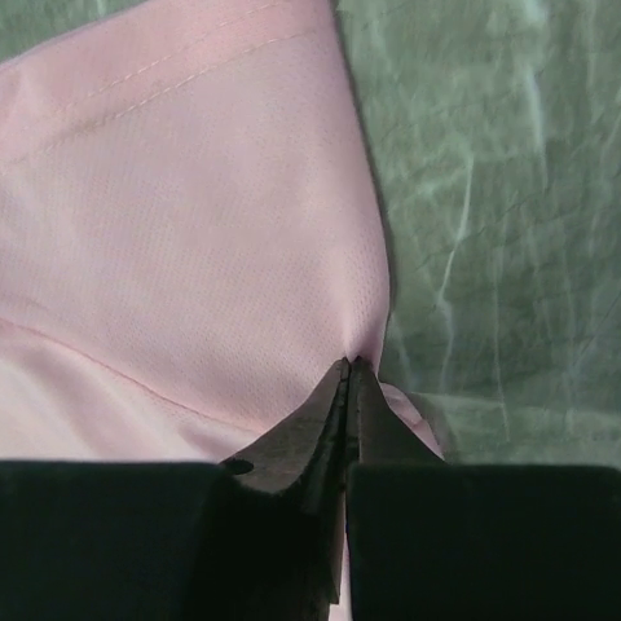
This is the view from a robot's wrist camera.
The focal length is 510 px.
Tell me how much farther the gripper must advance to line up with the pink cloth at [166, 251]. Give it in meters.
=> 0.023m
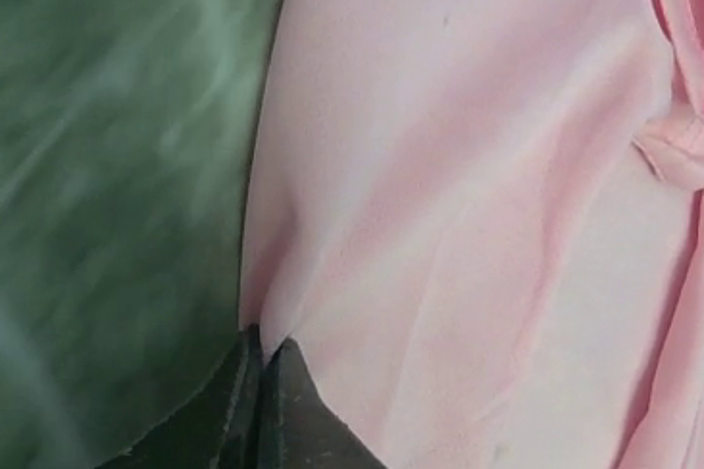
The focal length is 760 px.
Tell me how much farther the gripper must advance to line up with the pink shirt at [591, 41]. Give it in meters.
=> 0.081m
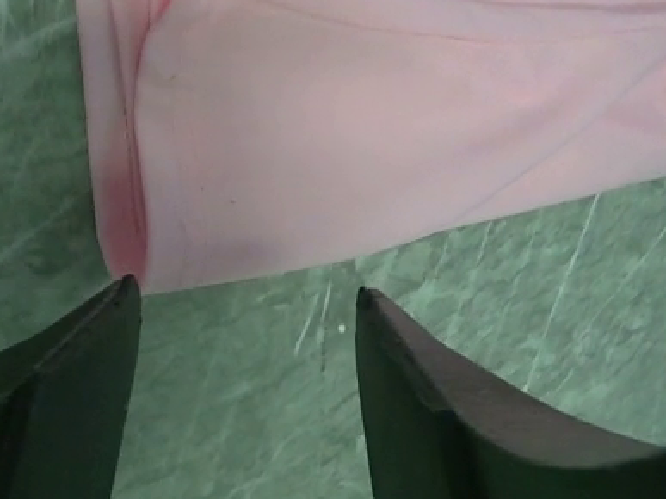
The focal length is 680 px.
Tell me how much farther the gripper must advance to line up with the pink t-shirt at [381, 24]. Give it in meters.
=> 0.123m
